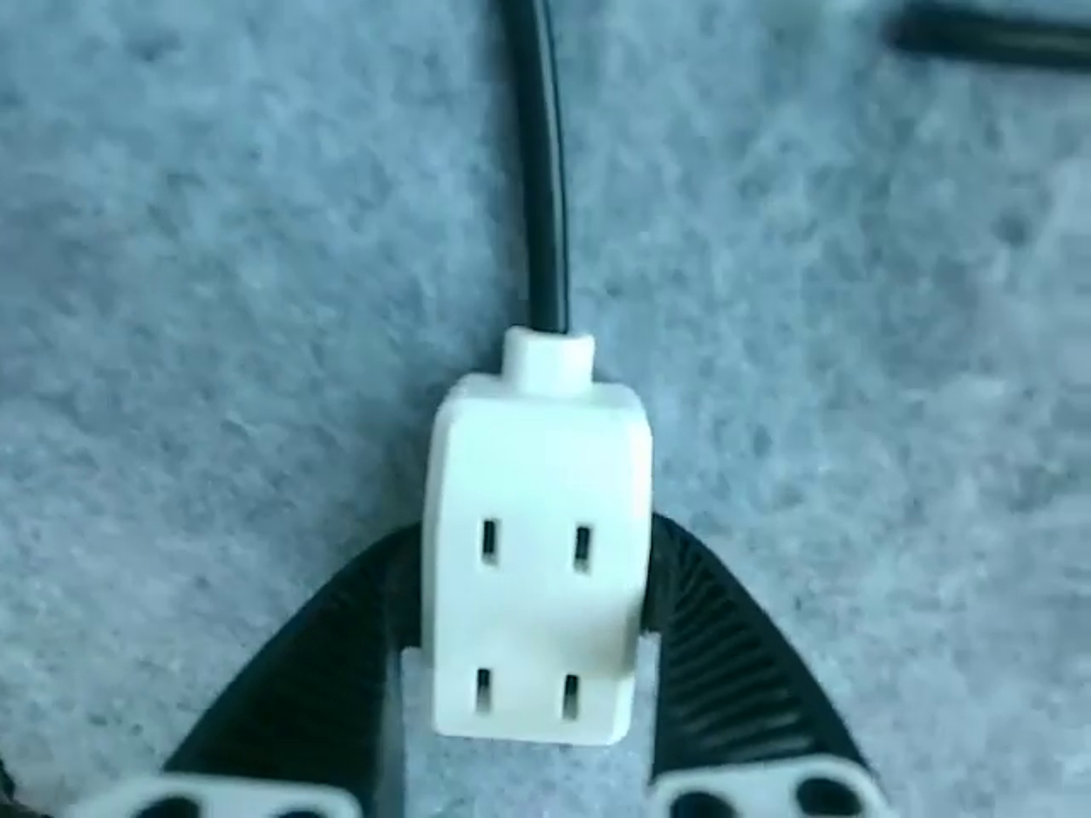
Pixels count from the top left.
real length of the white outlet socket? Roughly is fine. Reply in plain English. It's 58 millimeters long.
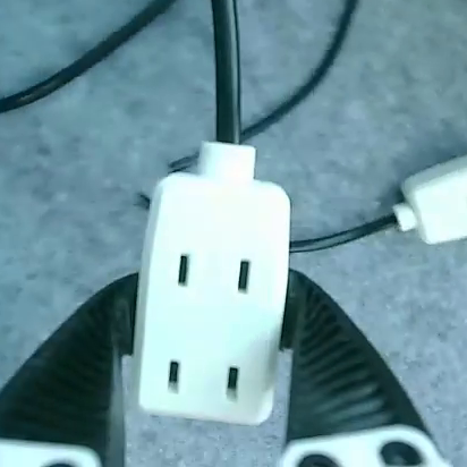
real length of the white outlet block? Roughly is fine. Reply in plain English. It's 62 millimeters long.
